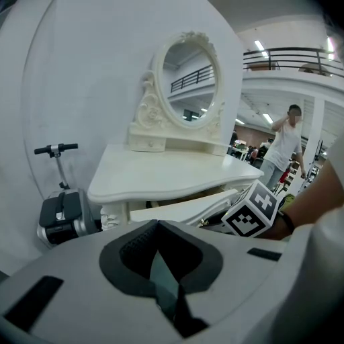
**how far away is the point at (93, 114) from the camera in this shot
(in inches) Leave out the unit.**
15.5

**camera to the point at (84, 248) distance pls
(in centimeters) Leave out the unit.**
4.3

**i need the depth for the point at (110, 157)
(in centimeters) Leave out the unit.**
34.7

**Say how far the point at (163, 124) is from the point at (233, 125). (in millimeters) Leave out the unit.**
774

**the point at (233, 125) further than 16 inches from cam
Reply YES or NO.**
YES.

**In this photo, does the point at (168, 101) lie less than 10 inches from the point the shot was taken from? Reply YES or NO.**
NO.

